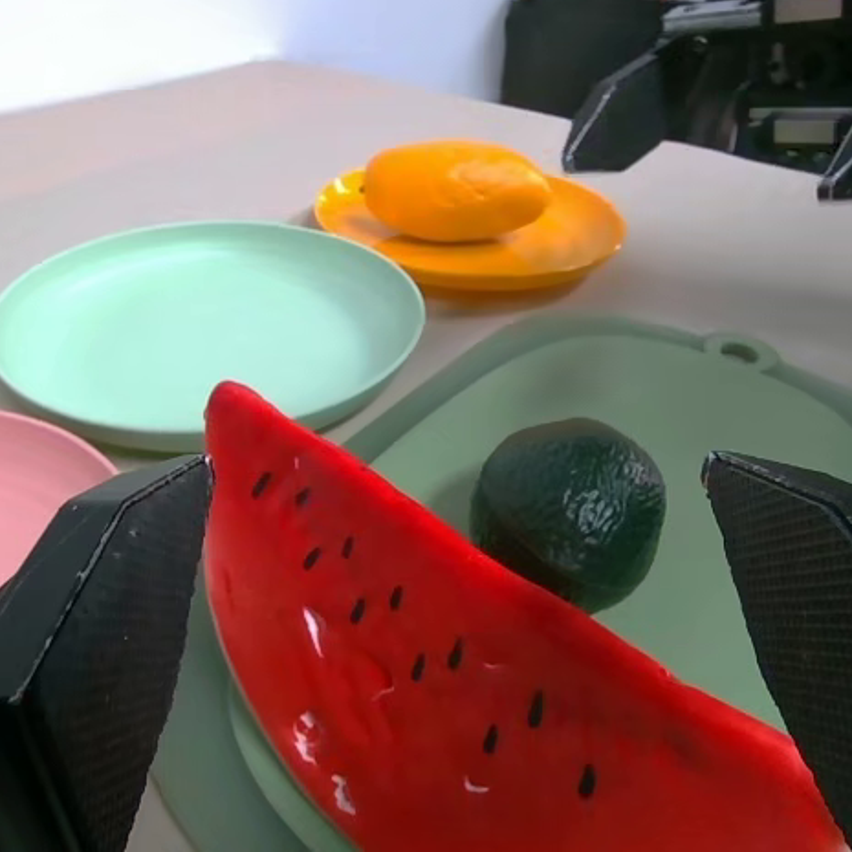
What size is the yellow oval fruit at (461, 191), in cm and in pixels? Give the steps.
Real span ≈ 11.0 cm
Edges: (363, 191), (550, 191)
Apparent span = 550 − 363 = 187 px
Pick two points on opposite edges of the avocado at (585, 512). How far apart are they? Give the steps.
Real span ≈ 5.3 cm
Edges: (487, 458), (654, 550)
Apparent span = √((654 − 487)² + (550 − 458)²) = 191 px
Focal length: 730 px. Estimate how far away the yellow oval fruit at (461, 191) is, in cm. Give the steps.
Depth = focal length × real span / apparent span = 730 × 11.0 / 187 = 42.9 cm
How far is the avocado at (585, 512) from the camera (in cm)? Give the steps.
Depth = focal length × real span / apparent span = 730 × 5.3 / 191 = 20.3 cm
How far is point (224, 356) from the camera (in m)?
0.334
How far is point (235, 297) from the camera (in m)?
0.376
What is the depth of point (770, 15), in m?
0.221
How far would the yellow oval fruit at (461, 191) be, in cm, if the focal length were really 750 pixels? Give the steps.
Depth = focal length × real span / apparent span = 750 × 11.0 / 187 = 44.1 cm
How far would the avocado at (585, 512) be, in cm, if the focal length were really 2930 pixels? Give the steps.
Depth = focal length × real span / apparent span = 2930 × 5.3 / 191 = 81.3 cm
